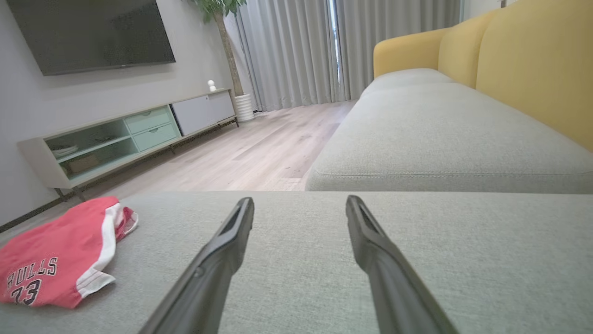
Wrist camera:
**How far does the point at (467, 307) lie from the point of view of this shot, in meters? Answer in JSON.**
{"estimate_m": 0.152}

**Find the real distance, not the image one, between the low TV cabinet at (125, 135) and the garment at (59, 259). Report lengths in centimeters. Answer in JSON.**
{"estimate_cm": 196.3}

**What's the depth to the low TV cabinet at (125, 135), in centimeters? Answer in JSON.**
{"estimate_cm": 181.7}

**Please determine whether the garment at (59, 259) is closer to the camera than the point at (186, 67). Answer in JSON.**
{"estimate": true}

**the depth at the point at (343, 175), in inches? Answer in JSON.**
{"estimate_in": 19.5}

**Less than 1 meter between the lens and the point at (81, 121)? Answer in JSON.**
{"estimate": false}

